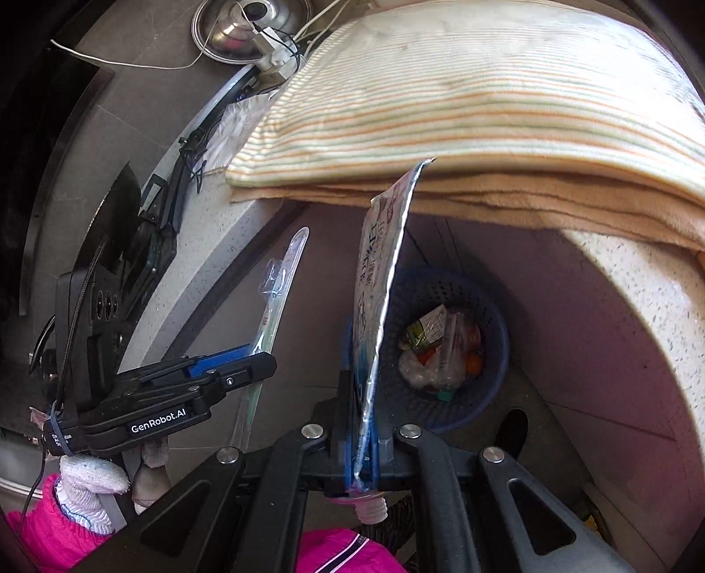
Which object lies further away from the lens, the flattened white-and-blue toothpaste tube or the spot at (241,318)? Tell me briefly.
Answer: Probably the spot at (241,318).
